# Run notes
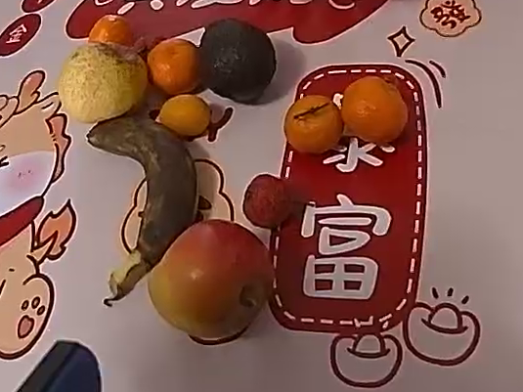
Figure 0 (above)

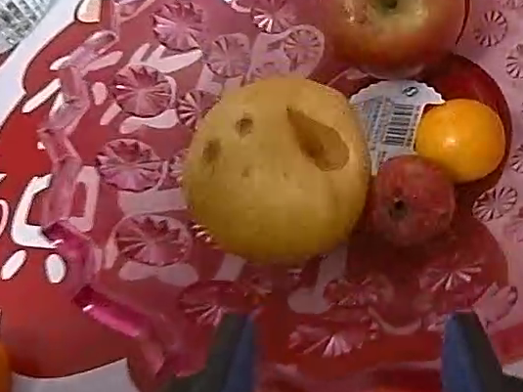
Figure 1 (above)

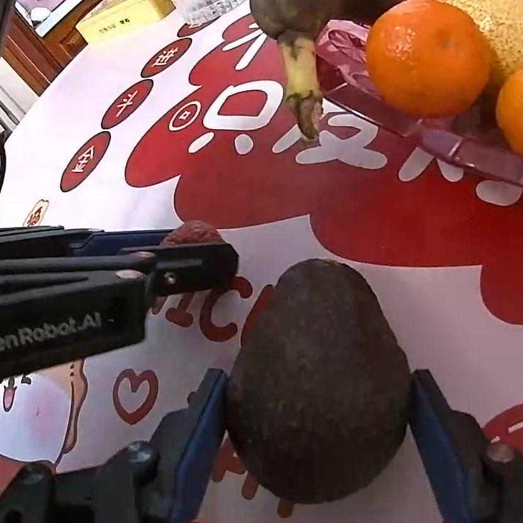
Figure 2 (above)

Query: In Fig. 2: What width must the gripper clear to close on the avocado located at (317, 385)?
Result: Maybe 2.2 in.
